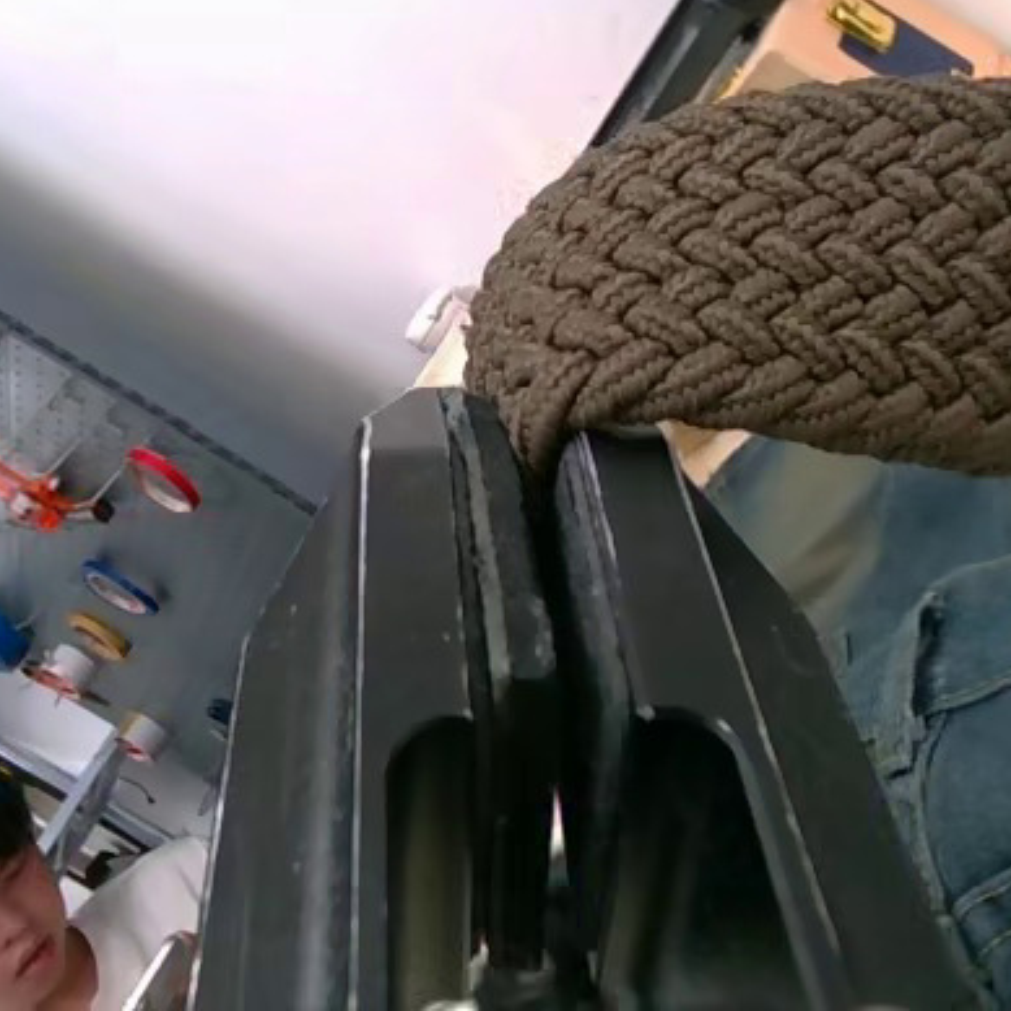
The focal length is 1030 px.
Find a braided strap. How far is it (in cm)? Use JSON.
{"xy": [999, 276], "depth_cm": 7.9}
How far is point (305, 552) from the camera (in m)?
0.07
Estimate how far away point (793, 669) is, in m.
0.06
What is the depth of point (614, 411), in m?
0.08
